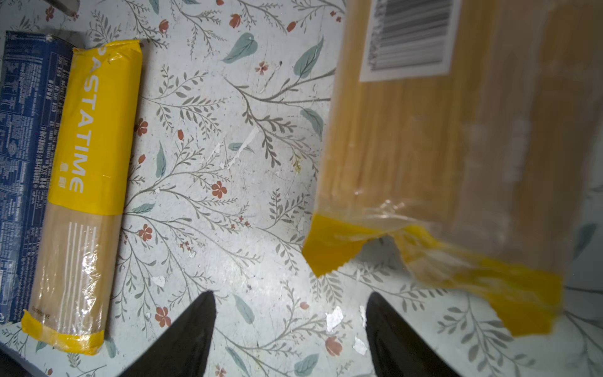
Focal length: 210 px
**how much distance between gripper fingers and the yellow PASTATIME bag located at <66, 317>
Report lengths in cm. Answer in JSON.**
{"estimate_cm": 23.6}

